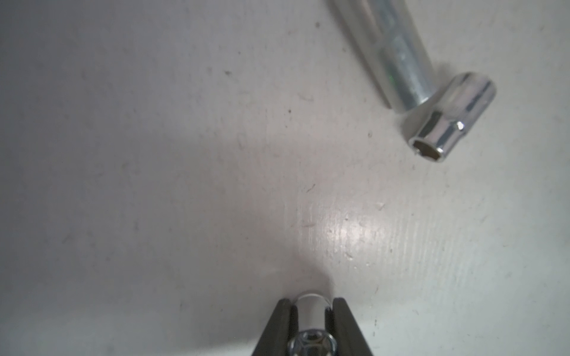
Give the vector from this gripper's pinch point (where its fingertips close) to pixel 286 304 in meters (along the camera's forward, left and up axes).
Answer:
(-0.007, 0.005, 0.002)

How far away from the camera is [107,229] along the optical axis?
3.00 inches

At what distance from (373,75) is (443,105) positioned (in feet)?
0.094

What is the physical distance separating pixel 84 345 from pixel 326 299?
0.106 meters

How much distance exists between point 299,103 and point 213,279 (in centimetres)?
7.9

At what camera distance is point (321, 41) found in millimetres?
73

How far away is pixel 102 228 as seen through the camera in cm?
7.6

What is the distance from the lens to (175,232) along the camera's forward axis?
81 millimetres

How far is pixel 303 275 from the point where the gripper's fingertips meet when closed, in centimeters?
1.2

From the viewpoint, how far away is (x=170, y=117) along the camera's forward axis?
0.071m

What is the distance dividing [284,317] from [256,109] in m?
0.076

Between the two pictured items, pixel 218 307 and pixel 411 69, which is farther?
pixel 218 307

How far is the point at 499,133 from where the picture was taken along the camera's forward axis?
93mm

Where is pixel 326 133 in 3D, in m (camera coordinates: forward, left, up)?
(0.081, -0.012, 0.020)

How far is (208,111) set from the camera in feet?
0.238

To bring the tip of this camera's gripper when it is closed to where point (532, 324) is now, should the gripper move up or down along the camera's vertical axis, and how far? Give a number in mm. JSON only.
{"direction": "down", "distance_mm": 33}

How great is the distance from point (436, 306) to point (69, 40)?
18.7cm

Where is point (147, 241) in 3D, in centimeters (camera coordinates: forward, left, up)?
(8.0, 6.0, -2.0)

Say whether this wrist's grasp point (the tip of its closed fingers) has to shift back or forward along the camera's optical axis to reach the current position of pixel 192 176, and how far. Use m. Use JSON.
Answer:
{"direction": "back", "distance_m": 0.018}

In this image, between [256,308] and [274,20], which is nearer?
[274,20]

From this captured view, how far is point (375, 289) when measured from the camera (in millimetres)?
102

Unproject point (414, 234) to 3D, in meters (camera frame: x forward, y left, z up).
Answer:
(0.099, -0.057, -0.022)

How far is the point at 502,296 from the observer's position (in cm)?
11.7

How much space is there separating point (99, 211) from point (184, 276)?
0.128ft
